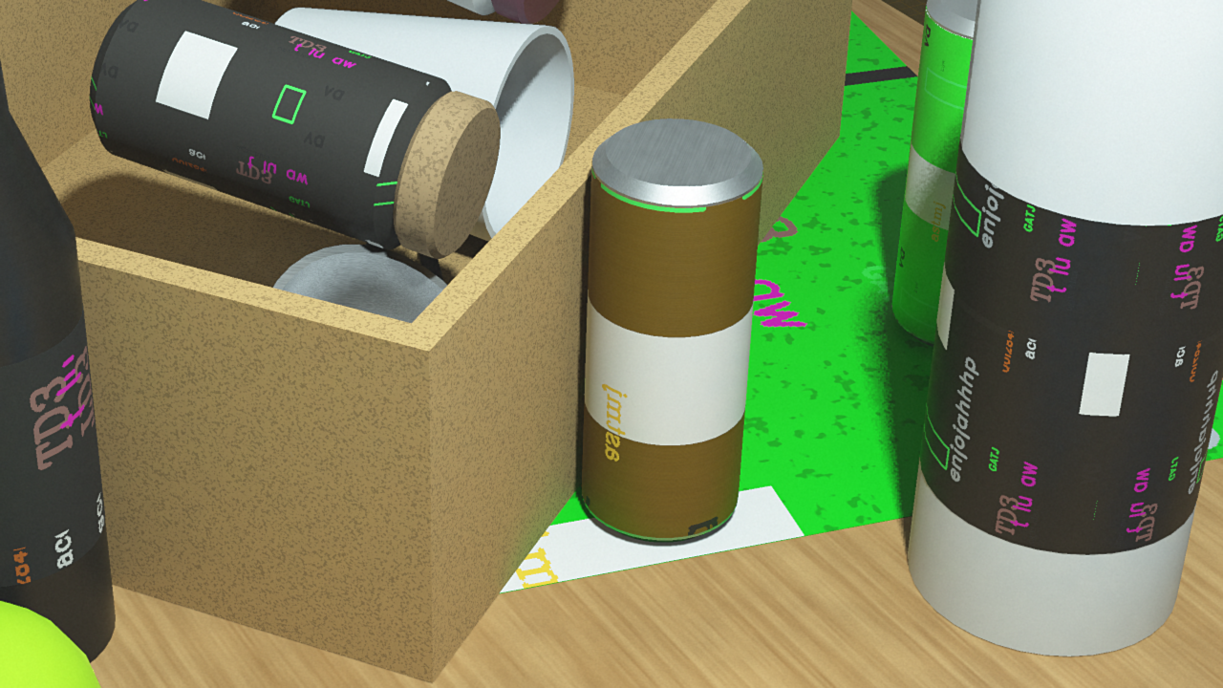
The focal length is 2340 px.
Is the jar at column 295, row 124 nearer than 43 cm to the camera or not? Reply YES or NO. NO
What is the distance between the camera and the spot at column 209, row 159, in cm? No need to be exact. 79
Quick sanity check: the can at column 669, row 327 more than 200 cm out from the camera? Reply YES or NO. NO
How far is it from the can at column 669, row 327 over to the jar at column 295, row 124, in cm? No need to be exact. 15
